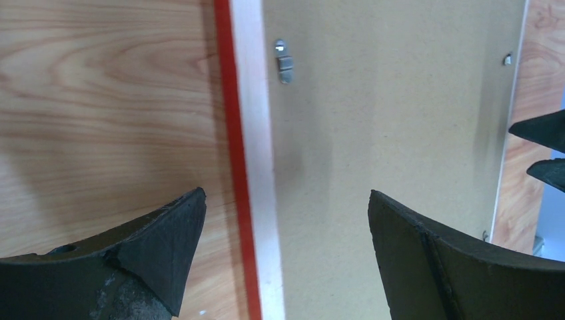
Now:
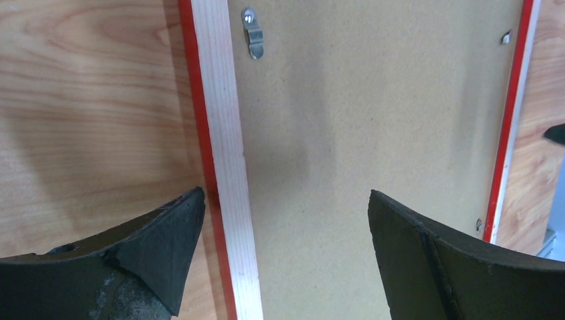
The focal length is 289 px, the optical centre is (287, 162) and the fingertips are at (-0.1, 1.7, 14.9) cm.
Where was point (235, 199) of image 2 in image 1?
[264, 212]
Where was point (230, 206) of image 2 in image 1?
[259, 219]
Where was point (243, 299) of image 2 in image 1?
[268, 306]
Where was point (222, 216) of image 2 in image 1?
[252, 228]
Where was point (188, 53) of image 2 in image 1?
[225, 80]
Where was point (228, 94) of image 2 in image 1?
[261, 116]
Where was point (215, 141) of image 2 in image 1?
[249, 158]
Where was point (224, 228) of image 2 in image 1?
[254, 239]
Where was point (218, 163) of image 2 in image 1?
[251, 179]
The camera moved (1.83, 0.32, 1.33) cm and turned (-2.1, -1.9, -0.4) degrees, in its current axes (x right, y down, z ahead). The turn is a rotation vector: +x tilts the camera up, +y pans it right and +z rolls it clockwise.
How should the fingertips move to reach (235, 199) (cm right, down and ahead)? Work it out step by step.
Same point in image 1: (264, 212)
Lens distortion: small
Corrected for the turn = (264, 212) rotated by (2.1, 1.9, 0.4) degrees = (273, 201)
Parallax in x = 273 - 235 = 38 px
Pixels from centre = 273 - 287 = -14 px
Depth = (focal length × move right - pixels from centre × move ahead) / parallax = (289 × 1.83 - (-14) × 1.33) / 38 = (528.87 - (-18.62)) / 38 = 547.49 / 38 = 14.4 cm
Right of the camera = (x - centre x) × depth / focal length = (235 - 287) × 14.4 / 289 = -2.6 cm
Down from the camera = (y - centre y) × depth / focal length = (199 - 162) × 14.4 / 289 = 1.8 cm
From the fingertips = (right, down, depth) - fingertips = (-2.6, 1.8, 14.4) - (-0.1, 1.7, 14.9) = (-2.5, 0.1, -0.5) cm
Between the fingers? maybe
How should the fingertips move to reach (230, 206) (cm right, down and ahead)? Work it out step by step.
Same point in image 1: (259, 219)
Lens distortion: small
Corrected for the turn = (259, 219) rotated by (2.1, 1.9, 0.4) degrees = (268, 208)
Parallax in x = 268 - 230 = 38 px
Pixels from centre = 268 - 287 = -19 px
Depth = (focal length × move right - pixels from centre × move ahead) / parallax = (289 × 1.83 - (-19) × 1.33) / 38 = (528.87 - (-25.27)) / 38 = 554.14 / 38 = 14.6 cm
Right of the camera = (x - centre x) × depth / focal length = (230 - 287) × 14.6 / 289 = -2.9 cm
Down from the camera = (y - centre y) × depth / focal length = (206 - 162) × 14.6 / 289 = 2.2 cm
From the fingertips = (right, down, depth) - fingertips = (-2.9, 2.2, 14.6) - (-0.1, 1.7, 14.9) = (-2.8, 0.5, -0.3) cm
Between the fingers? maybe
